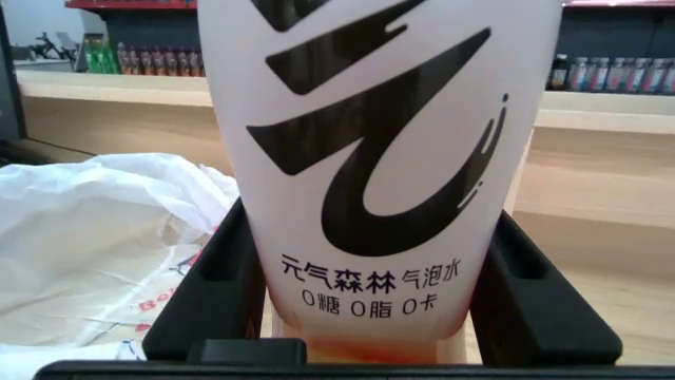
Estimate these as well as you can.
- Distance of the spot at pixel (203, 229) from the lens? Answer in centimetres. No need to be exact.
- 43cm
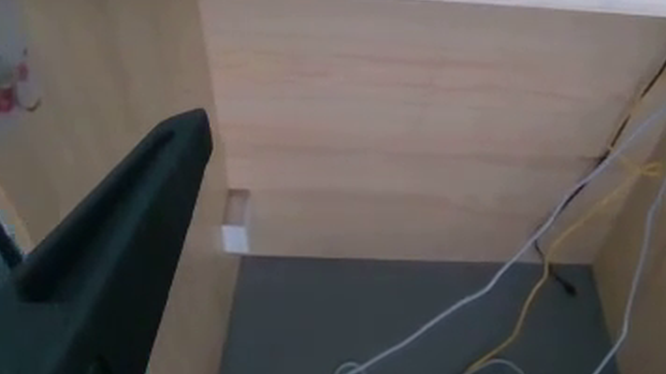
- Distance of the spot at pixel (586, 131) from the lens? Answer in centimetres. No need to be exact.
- 99cm
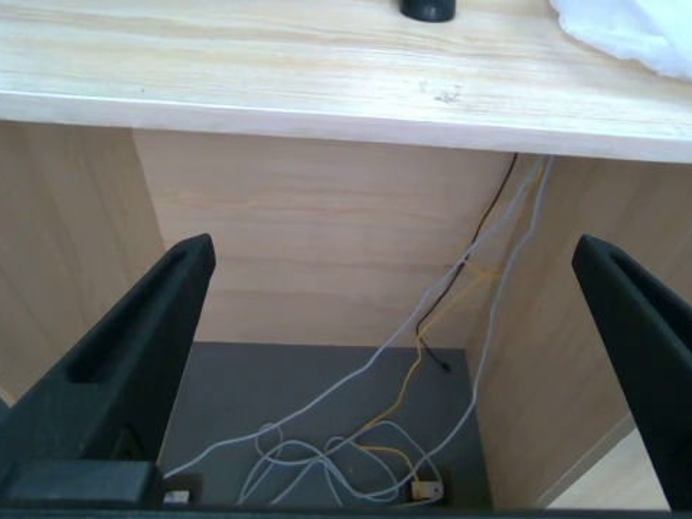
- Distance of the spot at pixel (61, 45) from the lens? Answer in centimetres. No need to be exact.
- 32cm
